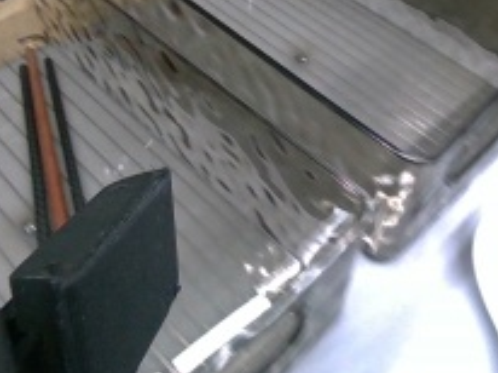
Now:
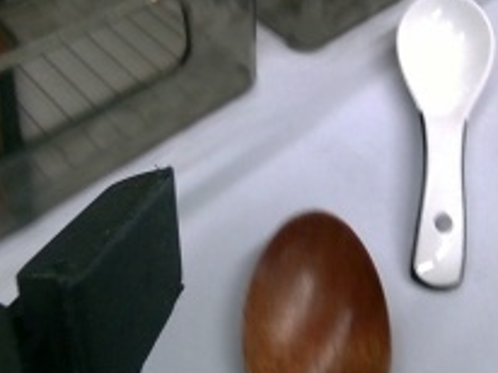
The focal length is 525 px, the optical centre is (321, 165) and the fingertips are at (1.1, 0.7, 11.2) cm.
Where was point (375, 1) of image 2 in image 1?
[446, 202]
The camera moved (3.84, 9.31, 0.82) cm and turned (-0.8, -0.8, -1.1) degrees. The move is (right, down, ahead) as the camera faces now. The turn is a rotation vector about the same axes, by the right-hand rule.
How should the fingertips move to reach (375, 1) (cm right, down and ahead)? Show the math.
Same point in image 1: (446, 202)
Lens distortion: small
Corrected for the turn = (446, 202) rotated by (0.8, 0.8, 1.1) degrees = (453, 197)
Parallax in y = 197 - 1 = 196 px
Pixels from centre = 197 - 165 = 32 px
Depth = (focal length * move down - pixels from centre * move ahead) / parallax = (525 * 9.31 - 32 * 0.82) / 196 = (4887.75 - 26.24) / 196 = 4861.51 / 196 = 24.8 cm
Right of the camera = (x - centre x) * depth / focal length = (375 - 321) * 24.8 / 525 = 2.6 cm
Down from the camera = (y - centre y) * depth / focal length = (1 - 165) * 24.8 / 525 = -7.7 cm
From the fingertips = (right, down, depth) - fingertips = (2.6, -7.7, 24.8) - (1.1, 0.7, 11.2) = (1.5, -8.4, 13.6) cm
Would closing now pinch that exact spot? no
